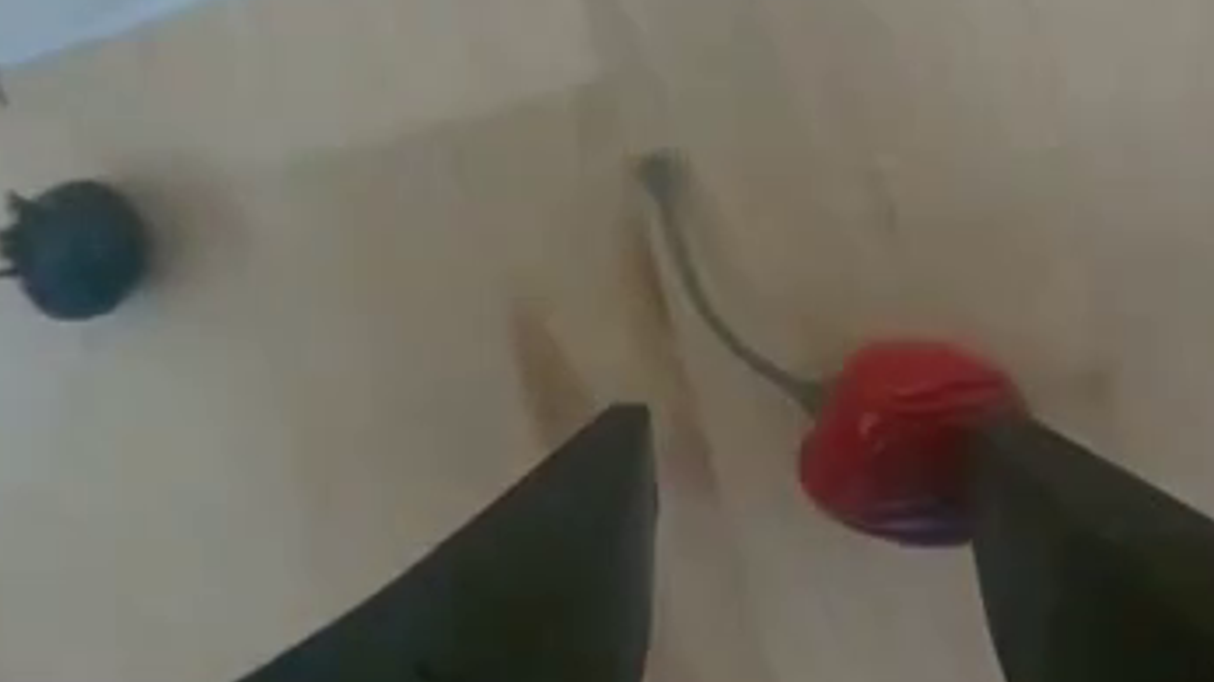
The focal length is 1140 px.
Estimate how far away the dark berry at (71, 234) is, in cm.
12.5
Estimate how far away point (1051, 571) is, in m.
0.086
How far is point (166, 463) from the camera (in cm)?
13.8
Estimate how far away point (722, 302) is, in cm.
13.1
